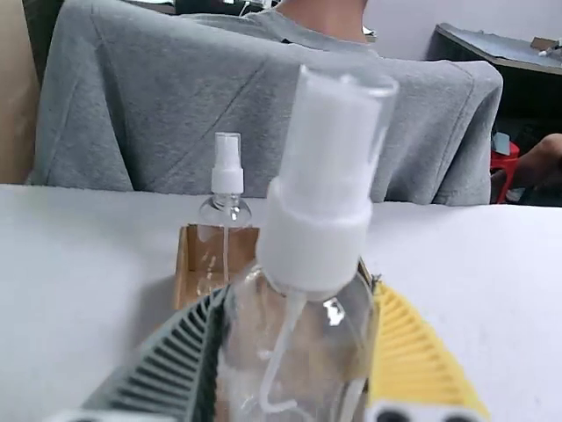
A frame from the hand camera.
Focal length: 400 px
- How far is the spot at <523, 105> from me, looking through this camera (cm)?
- 225.8 cm.
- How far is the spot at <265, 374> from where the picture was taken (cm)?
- 10.0 cm.
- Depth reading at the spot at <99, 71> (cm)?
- 44.5 cm.
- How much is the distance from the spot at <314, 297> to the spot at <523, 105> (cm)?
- 263.5 cm.
